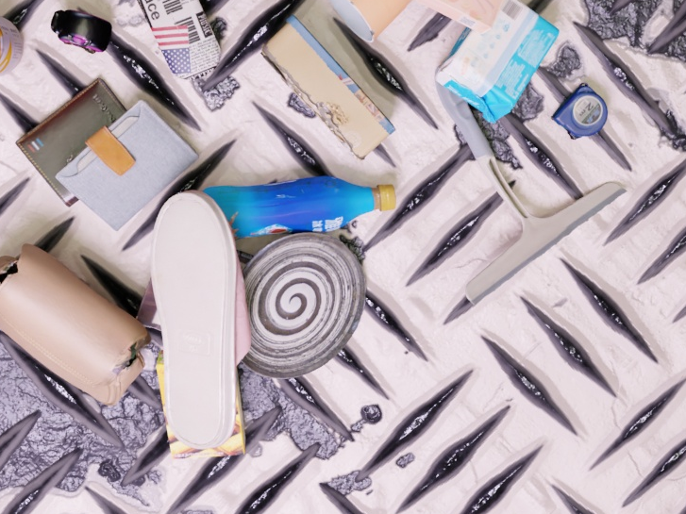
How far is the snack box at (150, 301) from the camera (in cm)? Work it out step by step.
Edges: (145, 327), (244, 250)
True span ≈ 14.4 cm
Span in pixels = √((244 - 145)² + (327 - 250)²) = 125 px
Focal length ≈ 870 px
Depth = focal length · true span / span in pixels = 870 · 14.4 / 125 = 100.2 cm
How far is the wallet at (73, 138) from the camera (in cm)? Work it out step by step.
Edges: (40, 175), (124, 107)
True span ≈ 12.3 cm
Span in pixels = √((124 - 40)² + (175 - 107)²) = 108 px
Depth = focal length · true span / span in pixels = 870 · 12.3 / 108 = 99.1 cm
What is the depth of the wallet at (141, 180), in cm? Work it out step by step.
Edges: (84, 205), (170, 126)
True span ≈ 12.9 cm
Span in pixels = √((170 - 84)² + (205 - 126)²) = 117 px
Depth = focal length · true span / span in pixels = 870 · 12.9 / 117 = 95.9 cm
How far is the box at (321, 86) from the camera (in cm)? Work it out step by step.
Edges: (275, 33), (378, 146)
True span ≈ 16.8 cm
Span in pixels = √((378 - 275)² + (146 - 33)²) = 153 px
Depth = focal length · true span / span in pixels = 870 · 16.8 / 153 = 95.5 cm
